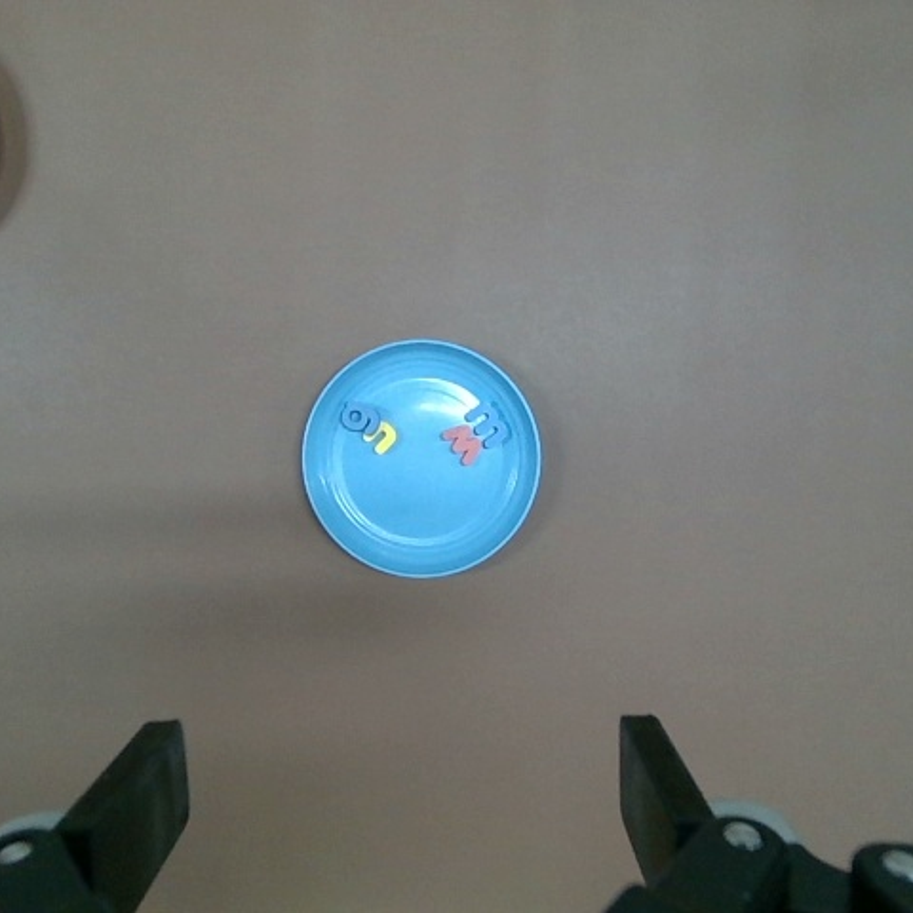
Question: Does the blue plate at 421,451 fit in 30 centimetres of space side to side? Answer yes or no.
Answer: Yes.

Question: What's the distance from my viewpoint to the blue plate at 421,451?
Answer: 0.627 metres.

